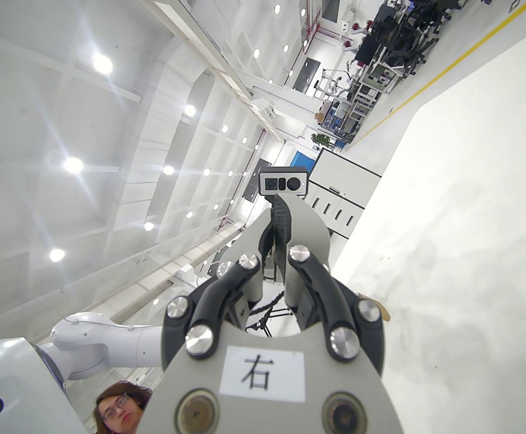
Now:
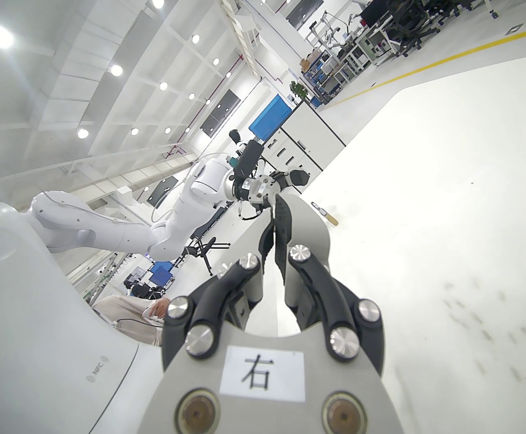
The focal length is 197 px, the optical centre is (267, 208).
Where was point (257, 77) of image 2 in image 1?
[281, 141]
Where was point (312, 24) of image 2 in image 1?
[315, 83]
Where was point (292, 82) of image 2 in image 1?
[313, 134]
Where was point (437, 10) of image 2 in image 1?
[427, 24]
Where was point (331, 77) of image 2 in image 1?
[347, 118]
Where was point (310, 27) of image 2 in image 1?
[315, 86]
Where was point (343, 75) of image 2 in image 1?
[358, 112]
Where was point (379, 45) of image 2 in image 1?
[383, 75]
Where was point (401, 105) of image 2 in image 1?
[422, 124]
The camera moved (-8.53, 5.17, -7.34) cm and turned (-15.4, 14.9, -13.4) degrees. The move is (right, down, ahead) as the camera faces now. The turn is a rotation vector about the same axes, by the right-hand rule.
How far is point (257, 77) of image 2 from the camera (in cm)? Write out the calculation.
Same point in image 1: (281, 141)
Lens distortion: small
Without the rotation = (281, 141) rotated by (15.4, -14.9, 13.4) degrees = (252, 74)
Parallax in x = 252 − 257 = -5 px, too small to triangulate
Depth ≈ 578.5 cm
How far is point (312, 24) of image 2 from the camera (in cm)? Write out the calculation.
Same point in image 1: (315, 83)
Lens distortion: too large to triangulate
Depth ≈ 505.8 cm
